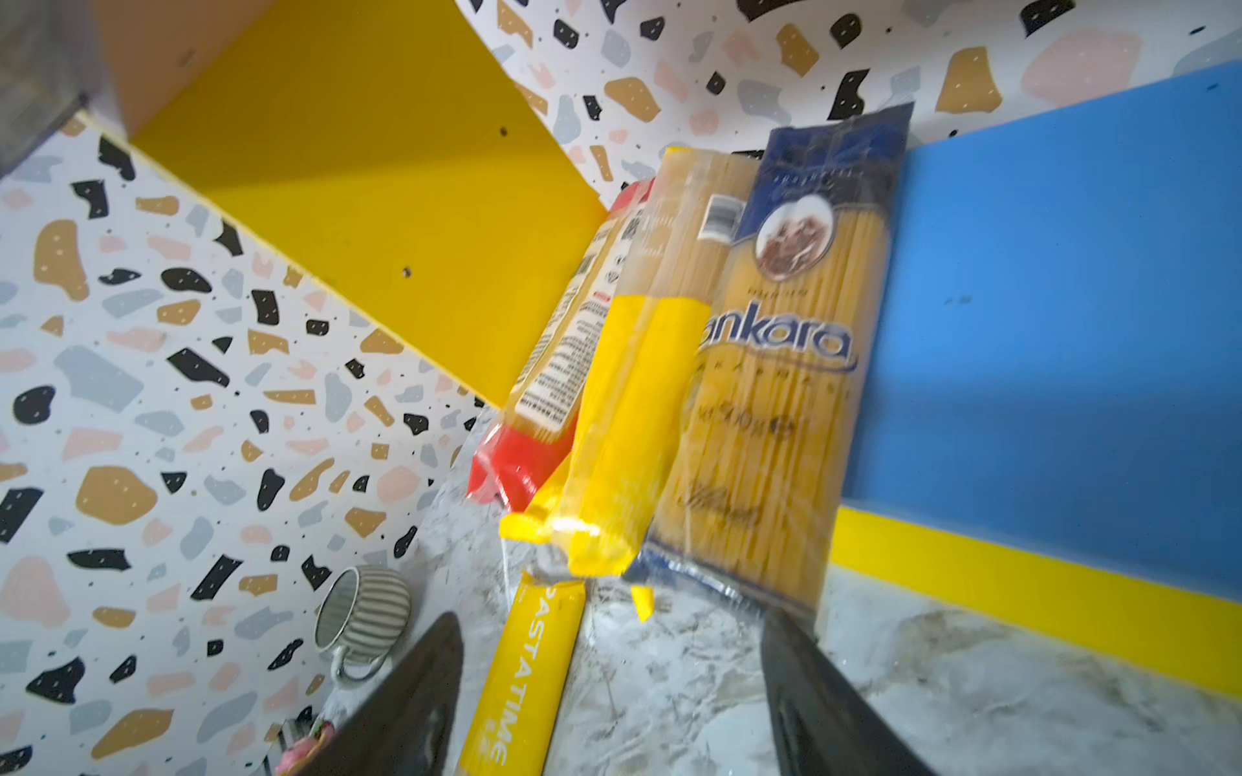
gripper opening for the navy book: not in this picture
